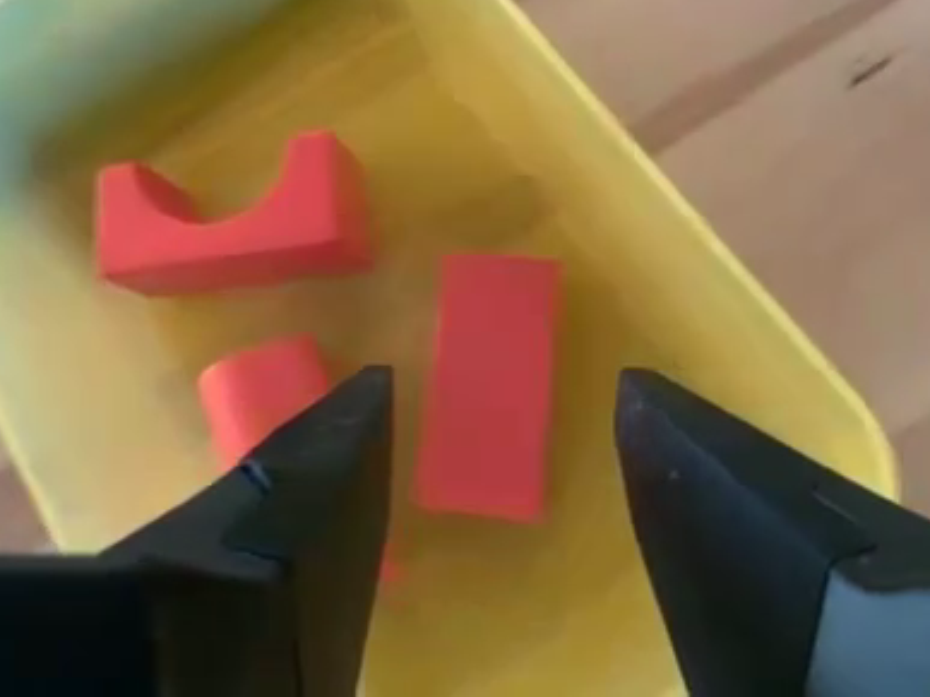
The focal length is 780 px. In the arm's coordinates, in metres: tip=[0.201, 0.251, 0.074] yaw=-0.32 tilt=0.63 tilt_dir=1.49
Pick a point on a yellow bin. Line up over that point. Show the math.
Yellow bin: pixel (275, 8)
Going straight down, the gripper lands at: (546, 433)
Offset right in the picture ~ -0.073 m
Offset up in the picture ~ 0.118 m
Picture right, in the arm's axes = (cos(yaw), sin(yaw)) = (cos(-0.32), sin(-0.32)) = (0.949, -0.315)
Picture up, in the arm's axes = (-sin(yaw), cos(yaw)) = (0.315, 0.949)
Move = offset right * picture right + offset up * picture up = -0.073 * (0.949, -0.315) + 0.118 * (0.315, 0.949) = (-0.032, 0.135) m
Goal = tip + move = (0.201, 0.251) + (-0.032, 0.135) = (0.169, 0.386) m
Length of the move = sqrt((-0.032)**2 + 0.135**2) = 0.139 m
Already lined up (within 0.02 m)? 0.139 >= 0.02, so no
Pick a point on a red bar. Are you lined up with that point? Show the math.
Red bar: pixel (493, 356)
Going straight down, the gripper lands at: (546, 433)
Offset right in the picture ~ -0.011 m
Offset up in the picture ~ 0.017 m
Picture right, in the arm's axes = (cos(yaw), sin(yaw)) = (cos(-0.32), sin(-0.32)) = (0.949, -0.315)
Picture up, in the arm's axes = (-sin(yaw), cos(yaw)) = (0.315, 0.949)
Move = offset right * picture right + offset up * picture up = -0.011 * (0.949, -0.315) + 0.017 * (0.315, 0.949) = (-0.005, 0.020) m
Goal = tip + move = (0.201, 0.251) + (-0.005, 0.020) = (0.196, 0.271) m
Length of the move = sqrt((-0.005)**2 + 0.020**2) = 0.021 m
Lined up (within 0.02 m)? 0.021 >= 0.02, so no
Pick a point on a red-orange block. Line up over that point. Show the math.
Red-orange block: pixel (167, 253)
Going straight down, the gripper lands at: (546, 433)
Offset right in the picture ~ -0.089 m
Offset up in the picture ~ 0.042 m
Picture right, in the arm's axes = (cos(yaw), sin(yaw)) = (cos(-0.32), sin(-0.32)) = (0.949, -0.315)
Picture up, in the arm's axes = (-sin(yaw), cos(yaw)) = (0.315, 0.949)
Move = offset right * picture right + offset up * picture up = -0.089 * (0.949, -0.315) + 0.042 * (0.315, 0.949) = (-0.071, 0.068) m
Goal = tip + move = (0.201, 0.251) + (-0.071, 0.068) = (0.130, 0.319) m
Length of the move = sqrt((-0.071)**2 + 0.068**2) = 0.098 m
Already lined up (within 0.02 m)? 0.098 >= 0.02, so no
